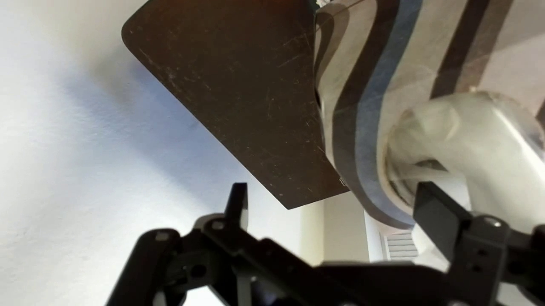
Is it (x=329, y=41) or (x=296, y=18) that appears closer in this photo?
(x=329, y=41)

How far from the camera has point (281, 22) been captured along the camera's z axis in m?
0.422

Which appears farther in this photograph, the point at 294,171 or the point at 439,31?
the point at 294,171

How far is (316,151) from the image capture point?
58.1 cm

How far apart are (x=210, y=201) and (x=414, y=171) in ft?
2.568

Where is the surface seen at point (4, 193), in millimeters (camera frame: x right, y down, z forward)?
(-420, 59, 485)

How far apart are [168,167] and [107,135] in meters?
0.169

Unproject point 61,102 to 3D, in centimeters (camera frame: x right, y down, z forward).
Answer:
(-41.4, -10.3, 60.6)

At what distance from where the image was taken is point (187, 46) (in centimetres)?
45.8

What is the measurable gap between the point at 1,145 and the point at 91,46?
0.991 feet

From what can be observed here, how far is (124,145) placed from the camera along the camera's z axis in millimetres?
700

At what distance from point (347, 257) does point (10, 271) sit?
1175 millimetres

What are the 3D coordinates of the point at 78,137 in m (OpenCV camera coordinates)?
(-0.387, -0.036, 0.615)

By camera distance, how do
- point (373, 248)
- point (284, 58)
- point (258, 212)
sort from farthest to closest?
1. point (373, 248)
2. point (258, 212)
3. point (284, 58)

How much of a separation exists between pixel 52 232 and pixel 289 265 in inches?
22.96

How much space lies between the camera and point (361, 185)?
6.69 inches

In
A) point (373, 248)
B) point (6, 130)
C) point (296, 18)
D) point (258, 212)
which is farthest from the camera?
point (373, 248)

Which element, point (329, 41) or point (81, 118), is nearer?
point (329, 41)

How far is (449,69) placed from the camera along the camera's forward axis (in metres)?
0.119

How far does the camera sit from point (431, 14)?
135 millimetres

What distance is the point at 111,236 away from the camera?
61.0 cm

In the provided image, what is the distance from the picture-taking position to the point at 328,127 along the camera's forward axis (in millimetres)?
145
